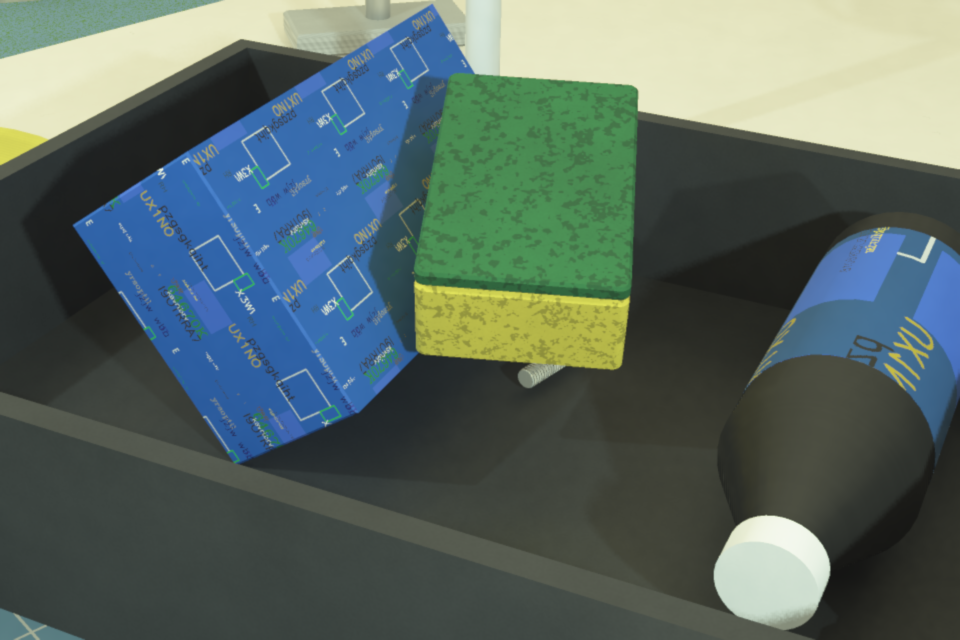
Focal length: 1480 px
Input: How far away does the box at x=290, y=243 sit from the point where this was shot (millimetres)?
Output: 484 millimetres.
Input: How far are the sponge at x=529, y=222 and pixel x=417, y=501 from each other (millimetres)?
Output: 102 millimetres.
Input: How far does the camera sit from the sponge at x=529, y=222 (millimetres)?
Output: 488 millimetres.
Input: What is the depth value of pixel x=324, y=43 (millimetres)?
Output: 888 millimetres.
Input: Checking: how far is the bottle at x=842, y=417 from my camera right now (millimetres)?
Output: 440 millimetres.
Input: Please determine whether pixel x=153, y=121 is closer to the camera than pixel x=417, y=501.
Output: No.
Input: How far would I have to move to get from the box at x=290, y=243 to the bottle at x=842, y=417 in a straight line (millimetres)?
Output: 184 millimetres.
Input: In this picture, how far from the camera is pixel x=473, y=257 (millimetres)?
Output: 476 millimetres.
